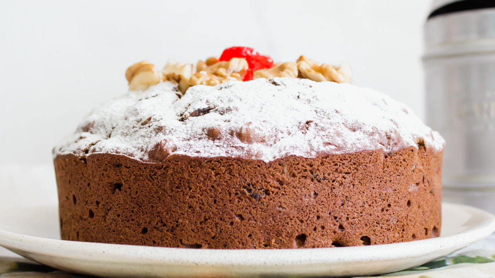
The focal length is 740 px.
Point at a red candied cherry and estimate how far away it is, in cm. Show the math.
Pixel: (249, 57)
Edges: (223, 51), (272, 66)
Span in pixels = sqrt((272 - 223)^2 + (66 - 51)^2) = 51 px
Physical span: about 2.8 cm
Distance from the camera = focal length * physical span / span in pixels = 740 * 2.8 / 51 = 40.6 cm
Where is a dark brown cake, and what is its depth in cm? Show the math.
Pixel: (250, 163)
Edges: (54, 160), (440, 163)
Span in pixels = sqrt((440 - 54)^2 + (163 - 160)^2) = 386 px
Physical span: about 18.1 cm
Distance from the camera = focal length * physical span / span in pixels = 740 * 18.1 / 386 = 34.7 cm
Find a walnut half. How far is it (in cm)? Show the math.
Pixel: (220, 72)
Edges: (189, 80), (248, 65)
Span in pixels = sqrt((248 - 189)^2 + (80 - 65)^2) = 61 px
Physical span: about 3.2 cm
Distance from the camera = focal length * physical span / span in pixels = 740 * 3.2 / 61 = 38.8 cm
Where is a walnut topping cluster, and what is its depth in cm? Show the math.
Pixel: (232, 70)
Edges: (126, 74), (349, 66)
Span in pixels = sqrt((349 - 126)^2 + (74 - 66)^2) = 223 px
Physical span: about 11.8 cm
Distance from the camera = focal length * physical span / span in pixels = 740 * 11.8 / 223 = 39.2 cm
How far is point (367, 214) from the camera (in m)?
0.35
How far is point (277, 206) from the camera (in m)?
0.34
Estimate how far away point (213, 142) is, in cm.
33.4
